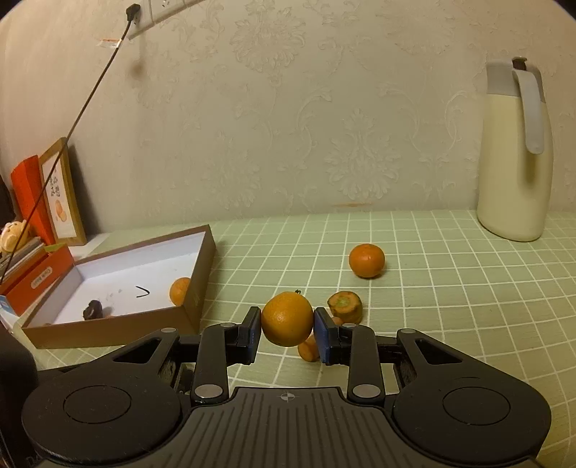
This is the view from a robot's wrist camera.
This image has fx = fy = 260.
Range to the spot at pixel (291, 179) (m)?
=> 0.506
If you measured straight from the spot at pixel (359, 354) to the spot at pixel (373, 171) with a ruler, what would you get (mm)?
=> 437
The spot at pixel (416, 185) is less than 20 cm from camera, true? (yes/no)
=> No.
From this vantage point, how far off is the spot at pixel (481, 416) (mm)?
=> 39
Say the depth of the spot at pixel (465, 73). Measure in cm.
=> 31.2
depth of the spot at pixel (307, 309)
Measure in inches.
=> 5.4
